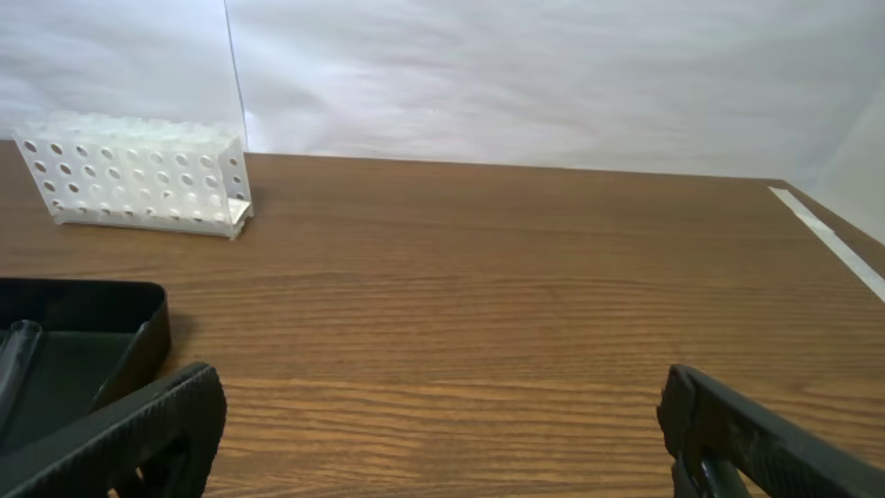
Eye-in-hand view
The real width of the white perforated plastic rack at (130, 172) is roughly 104 millimetres.
